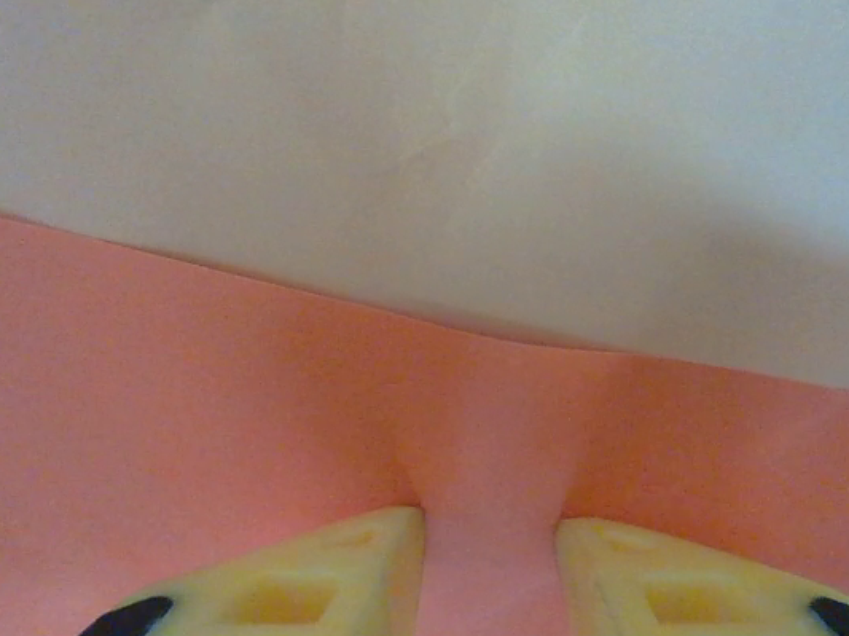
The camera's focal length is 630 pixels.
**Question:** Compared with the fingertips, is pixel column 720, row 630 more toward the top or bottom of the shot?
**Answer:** Pixel column 720, row 630 is closer to the bottom edge than the fingertips.

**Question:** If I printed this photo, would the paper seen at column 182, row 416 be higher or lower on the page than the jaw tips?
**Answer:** In the photo, the paper seen at column 182, row 416 appears higher than the jaw tips.

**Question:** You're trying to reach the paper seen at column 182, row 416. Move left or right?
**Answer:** For the paper seen at column 182, row 416, it's left.

